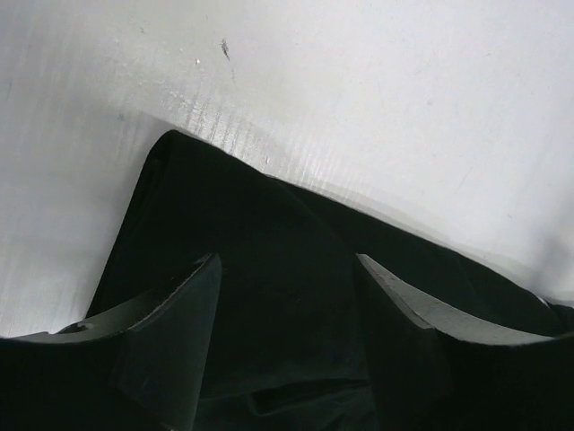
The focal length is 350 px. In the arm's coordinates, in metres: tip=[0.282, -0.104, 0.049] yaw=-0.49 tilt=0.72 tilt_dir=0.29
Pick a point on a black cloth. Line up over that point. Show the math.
Black cloth: pixel (285, 368)
Spot straight below the gripper: (250, 233)
Error right in the image ≈ 0.011 m
Error up in the image ≈ -0.084 m
Image right, in the arm's axes = (cos(yaw), sin(yaw)) = (cos(-0.49), sin(-0.49)) = (0.882, -0.471)
Image up, in the arm's axes = (-sin(yaw), cos(yaw)) = (0.471, 0.882)
Move = error right × image right + error up × image up = 0.011 × (0.882, -0.471) + (-0.084) × (0.471, 0.882) = (-0.030, -0.079) m
Target = tip + move = (0.282, -0.104) + (-0.030, -0.079) = (0.252, -0.183) m
Distance to move = √((-0.030)² + (-0.079)²) = 0.085 m
Lined up to begin with (within 0.02 m)? 0.085 ≥ 0.02, so no
